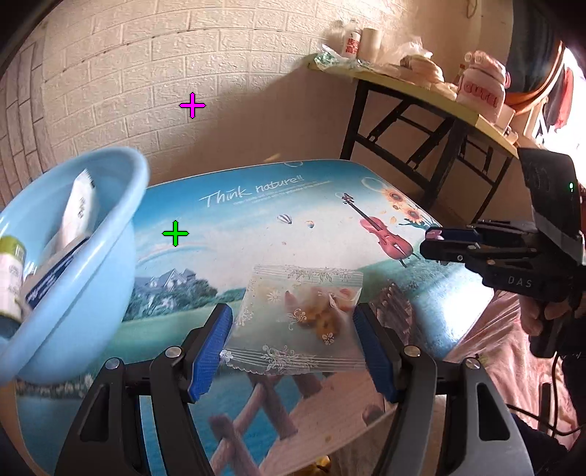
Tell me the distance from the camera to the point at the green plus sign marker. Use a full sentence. The point at the green plus sign marker sits 21.5 centimeters from the camera.
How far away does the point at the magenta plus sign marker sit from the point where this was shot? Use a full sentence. Seen from the camera, the point at the magenta plus sign marker lies at a depth of 52.8 centimeters.
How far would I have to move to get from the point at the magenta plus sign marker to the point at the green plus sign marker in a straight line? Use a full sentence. As the crow flies, the point at the magenta plus sign marker to the point at the green plus sign marker is 54.7 centimeters.
